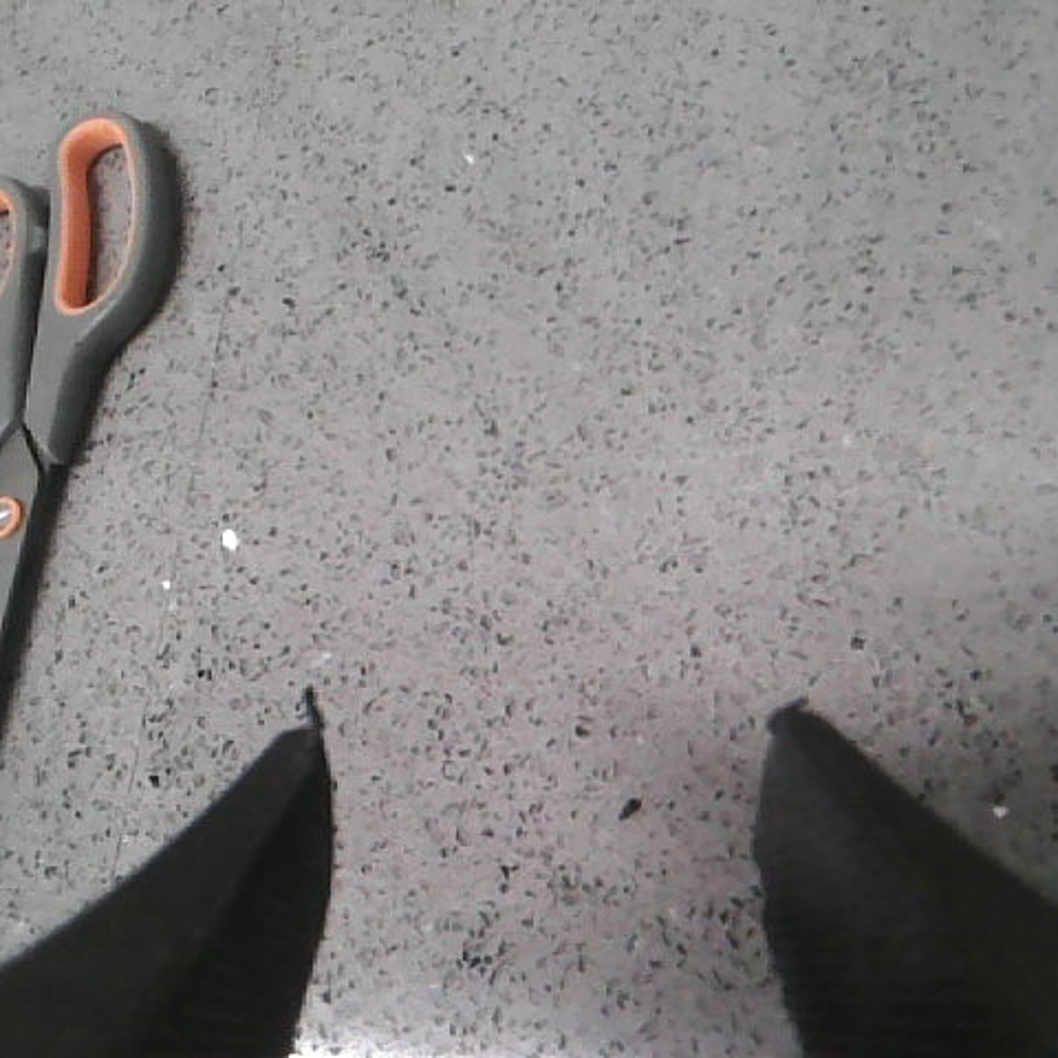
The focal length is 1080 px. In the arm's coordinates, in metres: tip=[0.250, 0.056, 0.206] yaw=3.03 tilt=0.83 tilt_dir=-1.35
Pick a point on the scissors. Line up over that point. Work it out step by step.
Scissors: at (49, 336)
Where the gripper would land: (734, 869)
Offset right in the picture: about -0.161 m
Offset up in the picture: about 0.140 m
Picture right, in the arm's axes = (cos(yaw), sin(yaw)) = (cos(3.03), sin(3.03)) = (-0.994, 0.111)
Picture up, in the arm's axes = (-sin(yaw), cos(yaw)) = (-0.111, -0.994)
Move = offset right * picture right + offset up * picture up = -0.161 * (-0.994, 0.111) + 0.140 * (-0.111, -0.994) = (0.144, -0.157) m
Goal = tip + move = (0.250, 0.056) + (0.144, -0.157) = (0.394, -0.101) m
Length of the move = sqrt(0.144^2 + (-0.157)^2) = 0.213 m
Lined up to begin with (within 0.02 m)? 0.213 >= 0.02, so no
